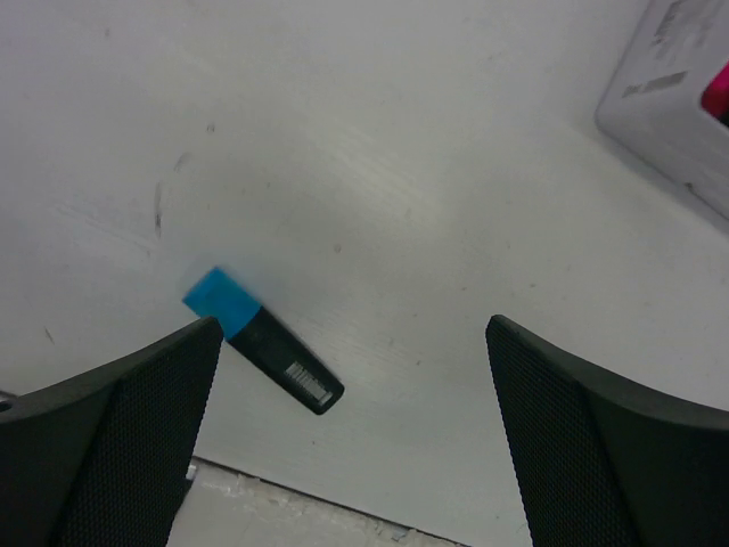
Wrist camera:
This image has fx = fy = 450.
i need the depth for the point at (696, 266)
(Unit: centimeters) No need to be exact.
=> Relative to the camera, the point at (696, 266) sits at a depth of 33 cm.
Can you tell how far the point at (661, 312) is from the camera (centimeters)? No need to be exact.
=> The point at (661, 312) appears at a camera distance of 33 cm.
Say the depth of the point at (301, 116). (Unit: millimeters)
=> The distance between the lens and the point at (301, 116) is 238 mm.
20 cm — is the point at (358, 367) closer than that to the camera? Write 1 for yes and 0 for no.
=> 0
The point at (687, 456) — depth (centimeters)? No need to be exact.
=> Seen from the camera, the point at (687, 456) lies at a depth of 6 cm.
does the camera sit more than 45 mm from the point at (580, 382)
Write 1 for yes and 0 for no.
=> 1
